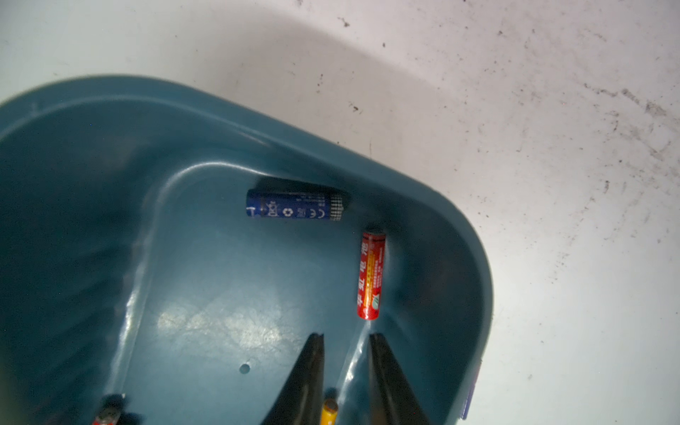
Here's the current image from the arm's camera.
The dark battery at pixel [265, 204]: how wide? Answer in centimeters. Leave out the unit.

1.3

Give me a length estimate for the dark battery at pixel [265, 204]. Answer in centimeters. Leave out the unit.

4.9

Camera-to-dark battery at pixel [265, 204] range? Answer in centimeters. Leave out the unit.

11.9

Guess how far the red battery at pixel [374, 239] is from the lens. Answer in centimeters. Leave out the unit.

13.6

